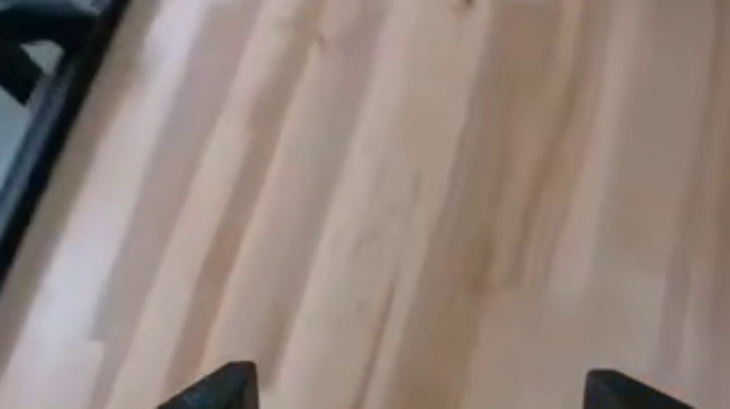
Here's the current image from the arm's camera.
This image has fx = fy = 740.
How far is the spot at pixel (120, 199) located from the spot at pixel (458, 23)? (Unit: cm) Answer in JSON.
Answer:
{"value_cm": 21.9}
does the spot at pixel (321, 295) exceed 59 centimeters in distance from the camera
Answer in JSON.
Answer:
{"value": false}
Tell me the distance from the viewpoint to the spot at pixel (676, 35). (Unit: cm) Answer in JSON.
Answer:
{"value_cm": 38.7}
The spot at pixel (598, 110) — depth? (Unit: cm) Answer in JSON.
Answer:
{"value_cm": 37.9}
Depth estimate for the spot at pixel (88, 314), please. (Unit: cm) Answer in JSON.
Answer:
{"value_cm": 40.5}
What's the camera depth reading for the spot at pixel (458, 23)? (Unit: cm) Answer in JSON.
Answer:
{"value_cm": 42.7}
